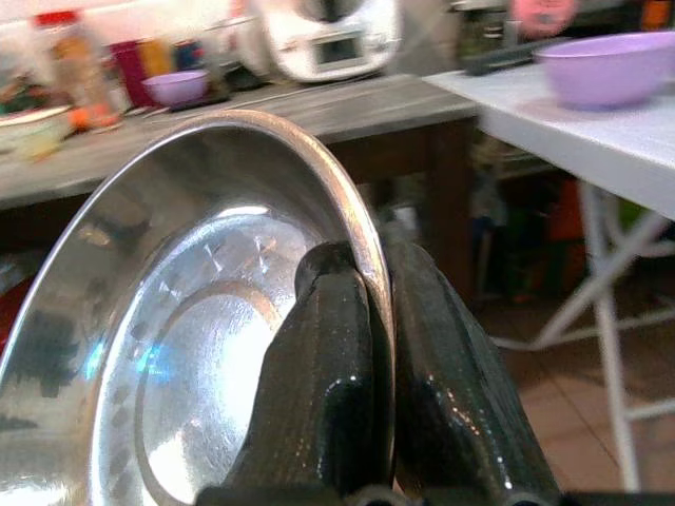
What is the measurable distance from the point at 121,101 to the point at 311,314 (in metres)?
1.157

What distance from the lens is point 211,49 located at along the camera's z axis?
3.579ft

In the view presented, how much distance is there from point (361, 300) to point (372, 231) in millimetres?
18

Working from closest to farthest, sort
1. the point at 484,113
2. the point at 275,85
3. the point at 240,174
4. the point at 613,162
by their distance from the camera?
1. the point at 240,174
2. the point at 613,162
3. the point at 484,113
4. the point at 275,85

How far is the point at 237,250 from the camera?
0.161 meters

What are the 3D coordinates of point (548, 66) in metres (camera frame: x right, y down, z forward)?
(0.234, -0.202, 0.474)

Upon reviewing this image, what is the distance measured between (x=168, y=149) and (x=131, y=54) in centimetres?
109.1

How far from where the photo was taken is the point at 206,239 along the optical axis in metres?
0.171

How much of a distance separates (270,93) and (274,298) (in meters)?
0.906

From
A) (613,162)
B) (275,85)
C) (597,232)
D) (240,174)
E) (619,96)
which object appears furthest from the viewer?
(275,85)

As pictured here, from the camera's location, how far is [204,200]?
0.164 metres

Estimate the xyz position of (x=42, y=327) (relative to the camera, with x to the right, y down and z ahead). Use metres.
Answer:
(-0.115, 0.031, 0.166)

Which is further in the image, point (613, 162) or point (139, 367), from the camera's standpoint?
point (613, 162)

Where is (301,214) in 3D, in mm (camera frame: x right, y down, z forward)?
(-12, -11, 142)

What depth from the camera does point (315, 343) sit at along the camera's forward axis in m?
0.064

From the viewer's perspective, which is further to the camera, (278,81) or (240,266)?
(278,81)

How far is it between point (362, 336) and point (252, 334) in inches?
3.36

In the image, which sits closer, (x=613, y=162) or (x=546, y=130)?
(x=613, y=162)

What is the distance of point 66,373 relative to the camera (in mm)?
170

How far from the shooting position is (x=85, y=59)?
3.363 ft

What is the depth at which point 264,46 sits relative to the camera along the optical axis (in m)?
1.102

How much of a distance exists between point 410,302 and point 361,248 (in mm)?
16

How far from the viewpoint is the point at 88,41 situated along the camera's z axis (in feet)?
3.465
